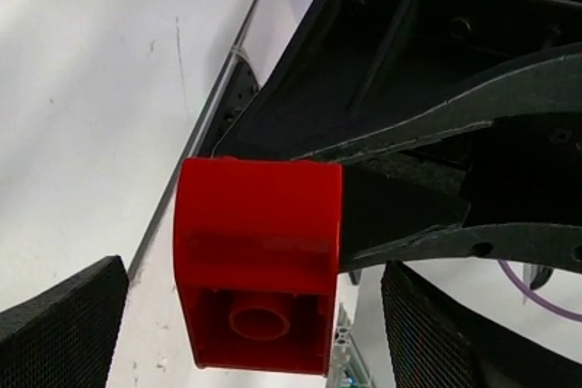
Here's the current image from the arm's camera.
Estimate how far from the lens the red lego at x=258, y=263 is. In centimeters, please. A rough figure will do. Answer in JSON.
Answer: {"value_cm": 11}
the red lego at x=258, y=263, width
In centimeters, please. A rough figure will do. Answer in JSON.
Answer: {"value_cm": 3}
